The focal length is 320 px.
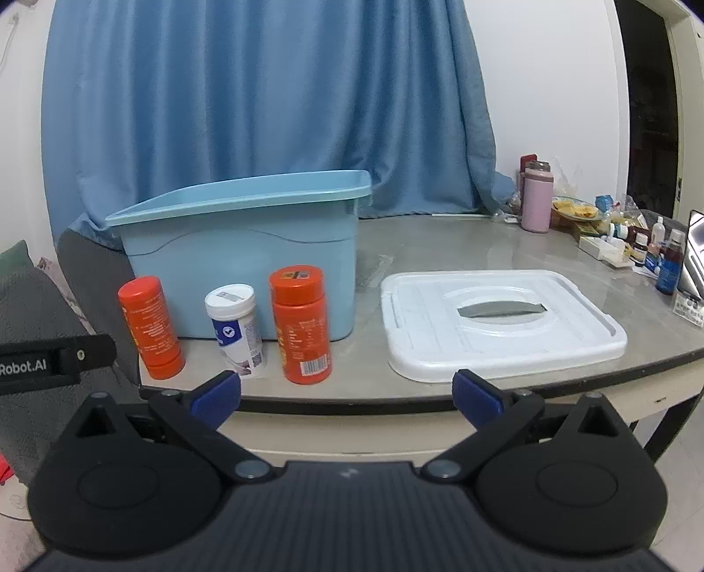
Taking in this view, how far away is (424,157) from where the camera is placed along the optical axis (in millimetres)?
877

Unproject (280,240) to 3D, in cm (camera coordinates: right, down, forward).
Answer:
(-6.5, -5.7, 30.5)

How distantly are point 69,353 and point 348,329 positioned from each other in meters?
0.291

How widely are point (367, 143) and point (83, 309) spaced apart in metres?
0.902

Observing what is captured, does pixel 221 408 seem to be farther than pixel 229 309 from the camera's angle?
No

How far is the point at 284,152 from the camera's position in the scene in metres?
0.833

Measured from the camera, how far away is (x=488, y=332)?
1.151ft

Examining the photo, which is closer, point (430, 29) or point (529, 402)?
point (529, 402)

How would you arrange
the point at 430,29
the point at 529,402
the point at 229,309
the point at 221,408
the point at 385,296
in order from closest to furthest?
the point at 529,402 < the point at 221,408 < the point at 229,309 < the point at 385,296 < the point at 430,29

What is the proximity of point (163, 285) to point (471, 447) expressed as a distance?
0.372 meters

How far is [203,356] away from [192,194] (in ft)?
0.922

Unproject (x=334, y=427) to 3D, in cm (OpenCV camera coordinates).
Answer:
(-1.3, 12.0, 29.6)

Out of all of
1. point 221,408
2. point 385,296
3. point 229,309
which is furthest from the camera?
point 385,296

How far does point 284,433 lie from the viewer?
295mm

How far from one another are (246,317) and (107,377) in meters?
0.663

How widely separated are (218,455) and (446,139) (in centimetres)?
95.5

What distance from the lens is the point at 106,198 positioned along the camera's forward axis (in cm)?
75.6

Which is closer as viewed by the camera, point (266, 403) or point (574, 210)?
point (266, 403)

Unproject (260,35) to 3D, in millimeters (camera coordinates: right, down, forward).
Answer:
(-255, -768, 691)

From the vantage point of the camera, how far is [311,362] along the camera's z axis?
299 mm

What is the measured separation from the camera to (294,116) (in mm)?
786

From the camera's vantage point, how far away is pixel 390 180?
857 millimetres

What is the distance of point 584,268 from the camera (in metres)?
0.528
